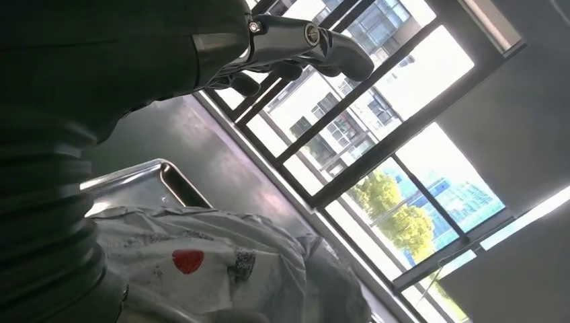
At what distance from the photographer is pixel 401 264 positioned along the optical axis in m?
4.22

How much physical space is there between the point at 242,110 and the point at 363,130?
5.317ft

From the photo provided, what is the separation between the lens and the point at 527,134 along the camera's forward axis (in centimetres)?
340.5

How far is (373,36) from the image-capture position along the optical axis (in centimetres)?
353.6

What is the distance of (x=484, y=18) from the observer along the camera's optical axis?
3270 millimetres

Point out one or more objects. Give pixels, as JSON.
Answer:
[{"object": "package", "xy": [222, 270]}]

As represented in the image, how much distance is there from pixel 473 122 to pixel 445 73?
694mm

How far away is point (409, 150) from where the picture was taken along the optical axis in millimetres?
3819

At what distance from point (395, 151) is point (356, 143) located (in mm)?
516

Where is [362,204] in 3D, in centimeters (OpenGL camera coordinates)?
(108.0, -56.8, -412.2)

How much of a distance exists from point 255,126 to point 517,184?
3.43 m

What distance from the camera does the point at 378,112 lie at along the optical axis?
12.338ft

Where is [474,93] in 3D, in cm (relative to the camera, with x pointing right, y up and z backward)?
(225.2, 84.2, -343.3)

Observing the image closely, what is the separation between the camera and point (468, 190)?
3804mm

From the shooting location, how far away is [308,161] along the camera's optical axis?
4059 mm
